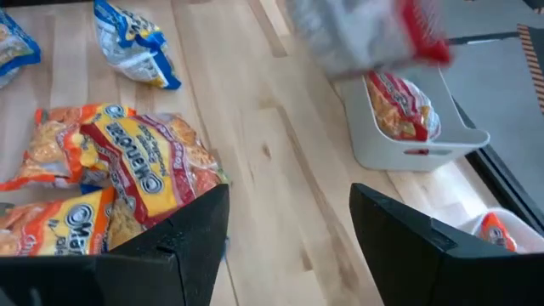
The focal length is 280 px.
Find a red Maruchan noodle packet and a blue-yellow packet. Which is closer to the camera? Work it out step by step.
Red Maruchan noodle packet: pixel (61, 165), depth ≈ 28.4 cm
Blue-yellow packet: pixel (131, 37), depth ≈ 35.2 cm
Depths: 28.4 < 35.2
Closer: red Maruchan noodle packet
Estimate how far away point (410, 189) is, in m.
0.358
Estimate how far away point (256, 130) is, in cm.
37.8
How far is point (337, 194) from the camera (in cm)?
34.3
